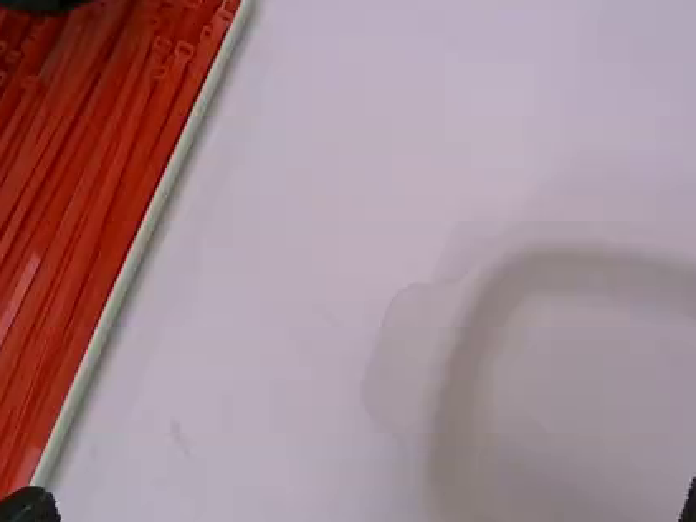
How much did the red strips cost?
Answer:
I can't tell their price from what I see.
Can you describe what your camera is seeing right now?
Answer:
On the left there is a pale-edged container full of long, thin red strips that look like cable ties. On the right is a blurry, pale, empty dish or tray with rounded corners. Small bits of something black show at the edges of the view.
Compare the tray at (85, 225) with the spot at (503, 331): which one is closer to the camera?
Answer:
The spot at (503, 331).
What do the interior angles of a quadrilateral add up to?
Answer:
360 degrees
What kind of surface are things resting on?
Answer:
A plain, whitish surface
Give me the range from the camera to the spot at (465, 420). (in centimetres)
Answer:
28.2cm.
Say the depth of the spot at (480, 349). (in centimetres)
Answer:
29.0cm.
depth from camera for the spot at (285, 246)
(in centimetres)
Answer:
32.4cm.
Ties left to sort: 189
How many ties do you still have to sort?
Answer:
I have 189 ties left to sort.
